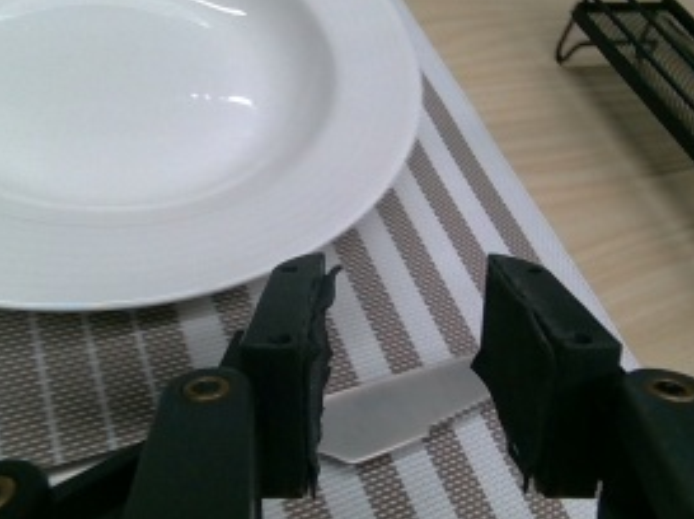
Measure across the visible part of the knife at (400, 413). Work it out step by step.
Physical size ≈ 2.0 cm
Edge pixels: (387, 380), (411, 442)
Size in the image = √((411 − 387)² + (442 − 380)²) = 66 px
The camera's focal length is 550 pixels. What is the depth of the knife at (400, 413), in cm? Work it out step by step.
Depth = focal length × physical size / size in the image = 550 × 2.0 / 66 = 16.7 cm
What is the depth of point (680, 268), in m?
0.235
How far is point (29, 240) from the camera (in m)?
0.133
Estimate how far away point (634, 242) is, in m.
0.236
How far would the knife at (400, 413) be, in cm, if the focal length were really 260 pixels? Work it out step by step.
Depth = focal length × physical size / size in the image = 260 × 2.0 / 66 = 7.9 cm
